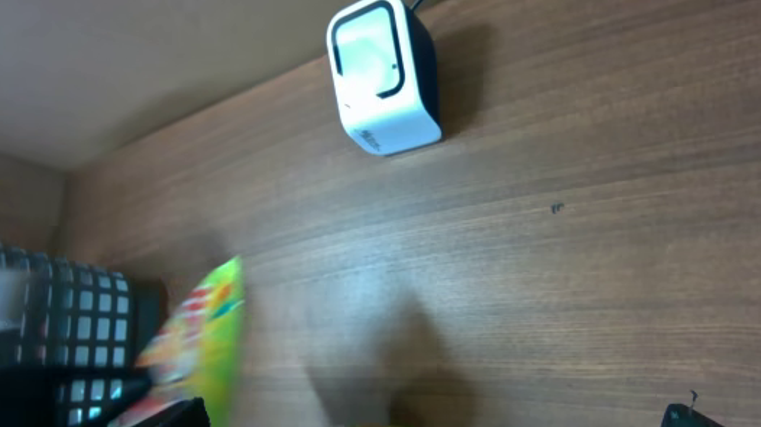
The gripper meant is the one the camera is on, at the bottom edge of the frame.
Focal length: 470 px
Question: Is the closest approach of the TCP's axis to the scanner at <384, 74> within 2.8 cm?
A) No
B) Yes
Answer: A) No

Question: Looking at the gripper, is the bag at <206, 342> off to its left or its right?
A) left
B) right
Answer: A) left

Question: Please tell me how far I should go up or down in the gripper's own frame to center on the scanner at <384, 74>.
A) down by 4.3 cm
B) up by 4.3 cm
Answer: B) up by 4.3 cm

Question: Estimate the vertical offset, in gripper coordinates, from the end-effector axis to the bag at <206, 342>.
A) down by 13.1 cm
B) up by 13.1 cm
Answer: A) down by 13.1 cm

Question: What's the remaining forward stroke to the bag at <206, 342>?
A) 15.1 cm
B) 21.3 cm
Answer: B) 21.3 cm

